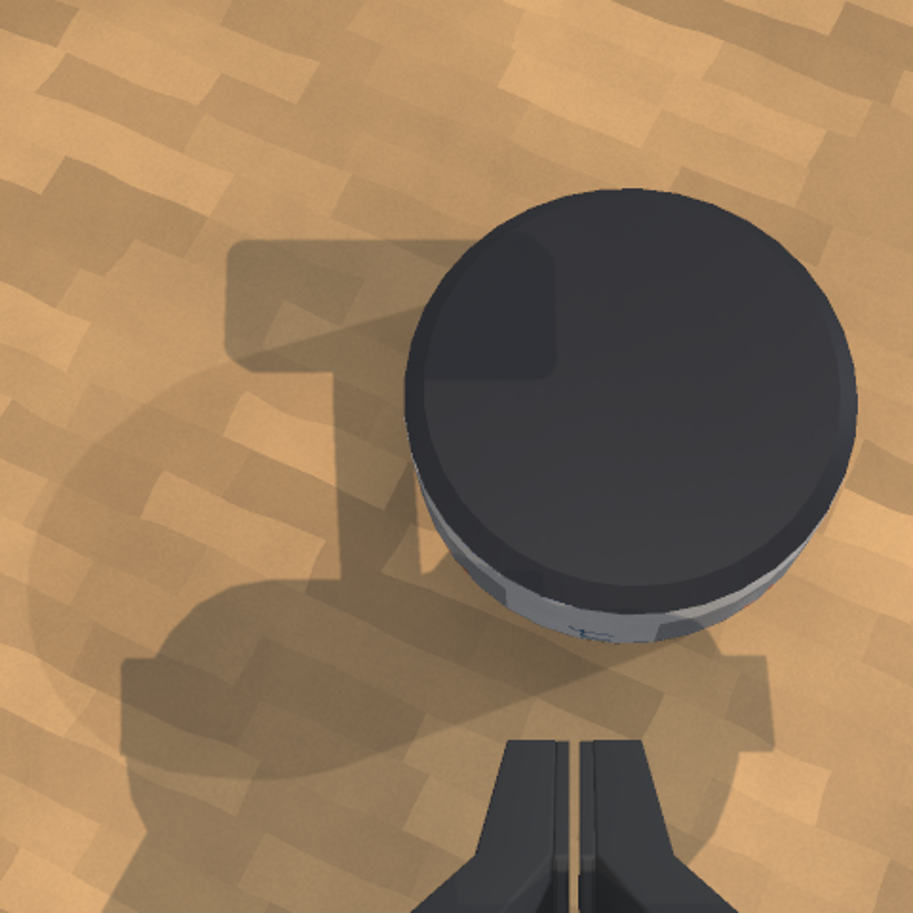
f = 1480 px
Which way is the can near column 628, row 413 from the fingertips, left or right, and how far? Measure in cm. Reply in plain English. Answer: Should be 1.0 cm to the right.
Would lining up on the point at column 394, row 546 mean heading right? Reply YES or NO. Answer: NO
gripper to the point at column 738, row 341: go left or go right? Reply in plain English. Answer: Going by the photo, right.
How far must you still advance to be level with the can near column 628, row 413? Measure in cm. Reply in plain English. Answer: I'd say 12.5 cm.
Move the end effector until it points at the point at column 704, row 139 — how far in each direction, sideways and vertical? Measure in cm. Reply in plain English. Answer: About 2.9 cm to the right and 4.9 cm up.
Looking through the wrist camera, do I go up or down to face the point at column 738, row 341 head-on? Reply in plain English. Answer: That's a move up.
